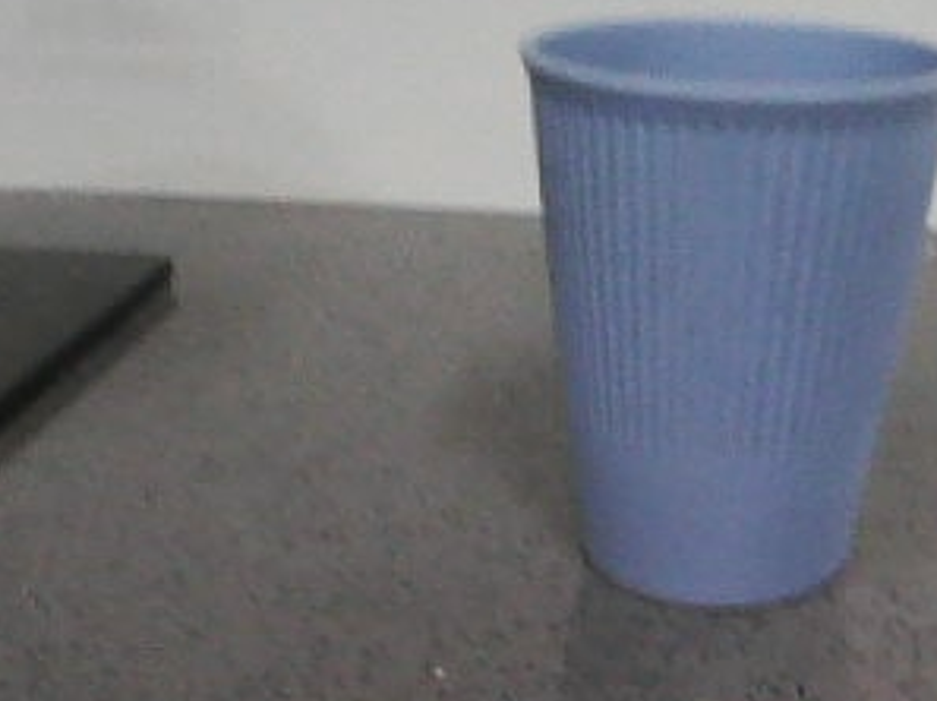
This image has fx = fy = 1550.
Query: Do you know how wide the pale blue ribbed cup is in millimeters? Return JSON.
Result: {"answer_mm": 67}
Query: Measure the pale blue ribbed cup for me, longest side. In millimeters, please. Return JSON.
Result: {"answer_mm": 121}
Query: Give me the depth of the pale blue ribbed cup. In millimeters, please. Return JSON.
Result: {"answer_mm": 271}
